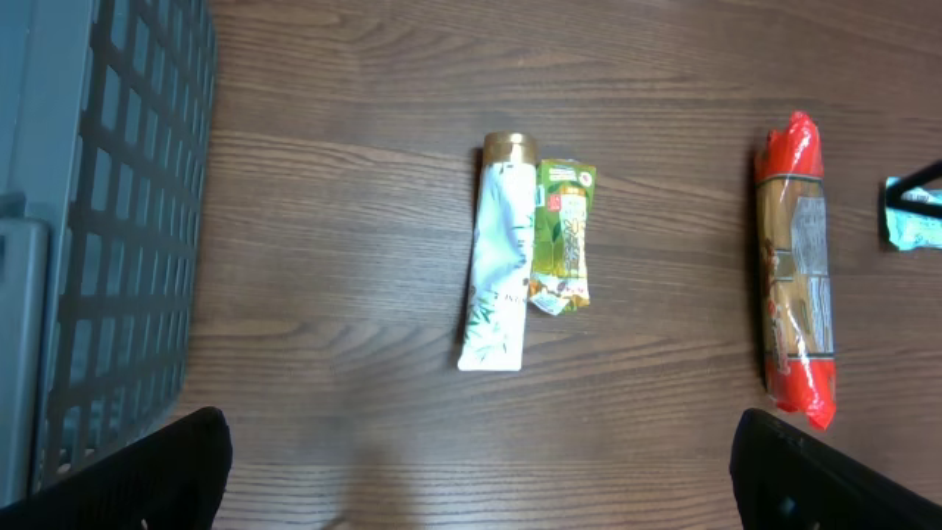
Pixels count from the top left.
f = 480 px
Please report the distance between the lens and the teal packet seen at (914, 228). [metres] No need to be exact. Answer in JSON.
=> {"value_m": 0.55}
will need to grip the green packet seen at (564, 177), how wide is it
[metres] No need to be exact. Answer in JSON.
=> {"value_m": 0.04}
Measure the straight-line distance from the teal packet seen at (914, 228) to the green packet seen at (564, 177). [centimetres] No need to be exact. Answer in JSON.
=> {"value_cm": 44}
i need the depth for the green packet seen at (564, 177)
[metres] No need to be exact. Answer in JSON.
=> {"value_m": 0.43}
